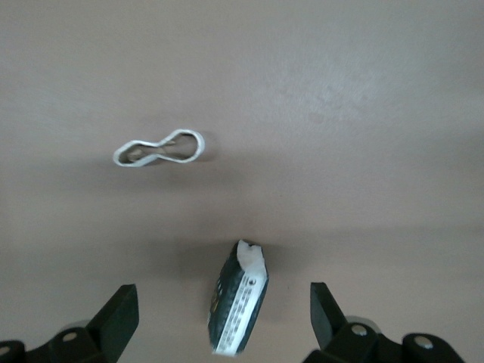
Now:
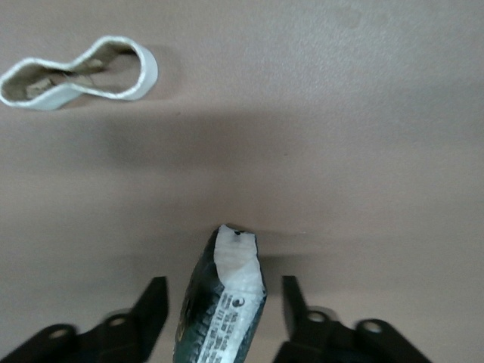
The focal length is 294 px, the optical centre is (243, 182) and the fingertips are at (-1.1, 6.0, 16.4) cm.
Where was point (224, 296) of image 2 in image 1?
[244, 277]
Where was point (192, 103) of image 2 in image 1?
[224, 164]
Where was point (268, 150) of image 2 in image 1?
[269, 193]
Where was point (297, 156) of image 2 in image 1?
[288, 197]
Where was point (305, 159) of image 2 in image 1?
[292, 198]
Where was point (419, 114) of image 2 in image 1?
[361, 172]
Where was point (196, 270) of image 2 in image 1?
[225, 265]
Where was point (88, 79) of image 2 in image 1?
[164, 149]
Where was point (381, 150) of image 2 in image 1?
[339, 193]
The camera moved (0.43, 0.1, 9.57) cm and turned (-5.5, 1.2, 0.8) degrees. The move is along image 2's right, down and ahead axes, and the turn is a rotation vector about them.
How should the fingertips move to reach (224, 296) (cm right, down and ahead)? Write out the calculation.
Match in image 1: (244, 277)
Lens distortion: small
Without the rotation = (244, 277) rotated by (5.5, -1.2, -0.8) degrees = (239, 247)
Shift in y = 247 - 296 = -49 px
Pixels from centre = 247 - 182 = 65 px
Depth = (focal length * move down - pixels from centre * move ahead) / shift = (294 * 0.1 - 65 * 9.57) / (-49) = (29.4 - 622.05) / (-49) = -592.65 / (-49) = 12.1 cm
Right of the camera = (x - centre x) * depth / focal length = (224 - 243) * 12.1 / 294 = -0.8 cm
Down from the camera = (y - centre y) * depth / focal length = (296 - 182) * 12.1 / 294 = 4.7 cm
From the fingertips = (right, down, depth) - fingertips = (-0.8, 4.7, 12.1) - (-1.1, 6.0, 16.4) = (0.3, -1.3, -4.3) cm
Would the fingertips close on that exact spot? maybe
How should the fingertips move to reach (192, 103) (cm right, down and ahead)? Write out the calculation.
Match in image 1: (224, 164)
Lens distortion: small
Without the rotation = (224, 164) rotated by (5.5, -1.2, -0.8) degrees = (217, 136)
Shift in y = 136 - 103 = 33 px
Pixels from centre = 136 - 182 = -46 px
Depth = (focal length * move down - pixels from centre * move ahead) / shift = (294 * 0.1 - (-46) * 9.57) / 33 = (29.4 - (-440.22)) / 33 = 469.62 / 33 = 14.2 cm
Right of the camera = (x - centre x) * depth / focal length = (192 - 243) * 14.2 / 294 = -2.5 cm
Down from the camera = (y - centre y) * depth / focal length = (103 - 182) * 14.2 / 294 = -3.8 cm
From the fingertips = (right, down, depth) - fingertips = (-2.5, -3.8, 14.2) - (-1.1, 6.0, 16.4) = (-1.4, -9.8, -2.2) cm
Would the fingertips close on that exact spot? no
